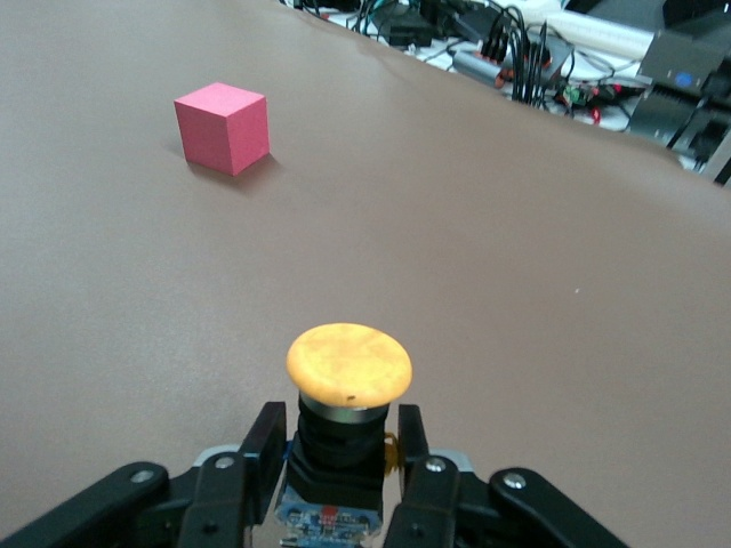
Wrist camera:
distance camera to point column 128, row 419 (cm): 24
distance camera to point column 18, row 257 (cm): 32
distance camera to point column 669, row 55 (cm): 53
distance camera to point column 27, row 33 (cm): 67
